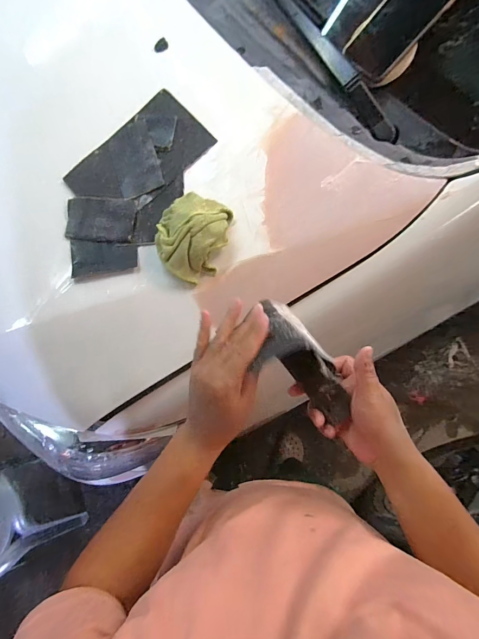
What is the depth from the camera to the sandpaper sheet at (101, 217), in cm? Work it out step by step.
Edge pixels: (67, 219), (134, 221)
Physical size parallel to the image plane ≈ 11.0 cm
Size in the image = √((134 - 67)² + (221 - 219)²) = 67 px
Focal length ≈ 340 px
Distance = focal length · physical size / size in the image = 340 · 11.0 / 67 = 55.8 cm
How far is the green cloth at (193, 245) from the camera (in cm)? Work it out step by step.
Edge pixels: (211, 199), (179, 281)
Physical size parallel to the image plane ≈ 12.9 cm
Size in the image = √((211 - 179)² + (281 - 199)²) = 88 px
Distance = focal length · physical size / size in the image = 340 · 12.9 / 88 = 49.8 cm
